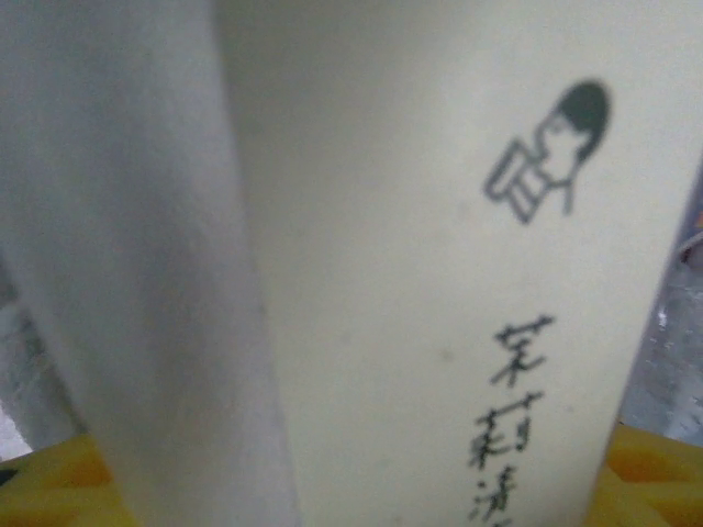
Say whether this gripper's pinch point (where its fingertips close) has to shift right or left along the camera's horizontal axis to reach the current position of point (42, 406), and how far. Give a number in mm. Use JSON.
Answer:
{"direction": "left", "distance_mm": 62}

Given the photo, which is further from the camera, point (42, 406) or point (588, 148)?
point (42, 406)

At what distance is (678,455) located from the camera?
65 millimetres

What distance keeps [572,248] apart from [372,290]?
0.85 inches

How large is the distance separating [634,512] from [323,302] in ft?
0.155

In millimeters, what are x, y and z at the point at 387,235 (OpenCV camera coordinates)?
(3, -3, 41)

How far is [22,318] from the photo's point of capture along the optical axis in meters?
0.074

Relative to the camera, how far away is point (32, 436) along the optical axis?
84mm

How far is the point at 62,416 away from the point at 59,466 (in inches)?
0.89

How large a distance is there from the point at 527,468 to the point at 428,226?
0.036 m

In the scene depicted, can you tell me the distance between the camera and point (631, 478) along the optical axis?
6.8 cm

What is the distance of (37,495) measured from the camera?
5.8 cm

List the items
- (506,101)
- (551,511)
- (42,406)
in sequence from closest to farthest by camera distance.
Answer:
(506,101)
(551,511)
(42,406)

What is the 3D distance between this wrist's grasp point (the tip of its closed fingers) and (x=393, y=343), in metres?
0.055

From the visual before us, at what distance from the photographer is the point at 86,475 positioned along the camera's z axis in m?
0.068

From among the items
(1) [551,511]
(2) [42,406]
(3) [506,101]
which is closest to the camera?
(3) [506,101]

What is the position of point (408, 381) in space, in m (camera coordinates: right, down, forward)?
(0.006, 0.013, 0.047)

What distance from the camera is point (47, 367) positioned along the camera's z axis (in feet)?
0.259

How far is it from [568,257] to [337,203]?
2.5cm

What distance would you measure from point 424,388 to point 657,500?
37 mm

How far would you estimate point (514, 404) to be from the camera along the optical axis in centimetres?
5.1

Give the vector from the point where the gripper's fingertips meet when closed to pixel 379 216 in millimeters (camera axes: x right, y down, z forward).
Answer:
(1, -39, -52)

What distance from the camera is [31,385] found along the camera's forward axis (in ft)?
0.260

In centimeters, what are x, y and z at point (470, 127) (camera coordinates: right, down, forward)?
(1.0, -1.2, 3.9)

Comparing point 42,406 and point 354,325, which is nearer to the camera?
point 354,325

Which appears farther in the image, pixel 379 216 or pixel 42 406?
pixel 42 406
